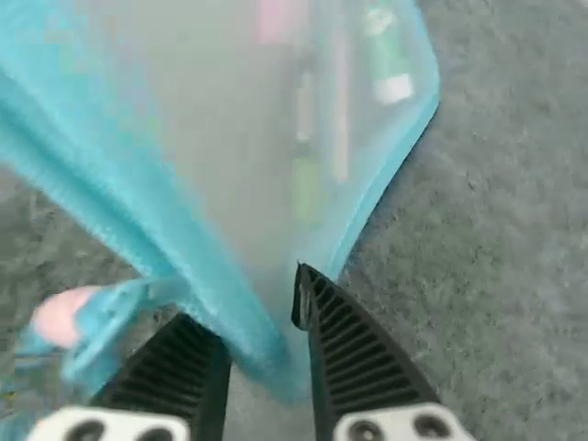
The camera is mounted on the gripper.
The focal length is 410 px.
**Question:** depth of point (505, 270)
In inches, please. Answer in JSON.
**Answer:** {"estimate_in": 8.6}

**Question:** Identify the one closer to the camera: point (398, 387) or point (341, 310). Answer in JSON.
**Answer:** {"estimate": "point (398, 387)"}

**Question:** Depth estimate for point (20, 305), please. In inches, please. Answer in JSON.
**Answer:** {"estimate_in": 6.6}

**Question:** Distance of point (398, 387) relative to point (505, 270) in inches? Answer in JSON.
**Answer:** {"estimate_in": 6.5}

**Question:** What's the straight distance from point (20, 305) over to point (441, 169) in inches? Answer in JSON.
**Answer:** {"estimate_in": 8.1}

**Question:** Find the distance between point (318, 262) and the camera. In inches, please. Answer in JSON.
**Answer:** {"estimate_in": 6.3}

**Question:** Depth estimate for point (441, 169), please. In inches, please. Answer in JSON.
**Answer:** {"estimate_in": 8.8}

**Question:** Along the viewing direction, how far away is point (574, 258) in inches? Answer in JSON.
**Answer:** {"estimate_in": 9.0}

